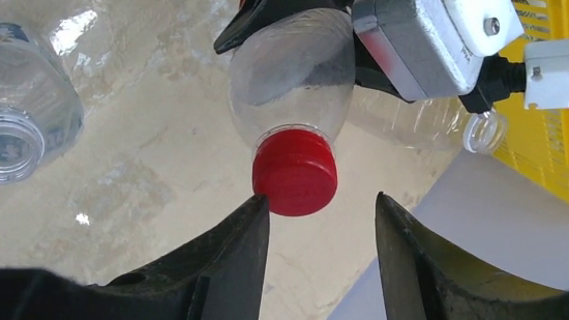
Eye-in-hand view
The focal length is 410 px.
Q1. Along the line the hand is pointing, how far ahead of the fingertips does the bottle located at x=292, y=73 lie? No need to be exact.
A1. Around 6 cm

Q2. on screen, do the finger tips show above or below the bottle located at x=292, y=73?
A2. Below

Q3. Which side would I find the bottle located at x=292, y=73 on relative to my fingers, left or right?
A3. Left

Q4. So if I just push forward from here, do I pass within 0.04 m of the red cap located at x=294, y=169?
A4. Yes

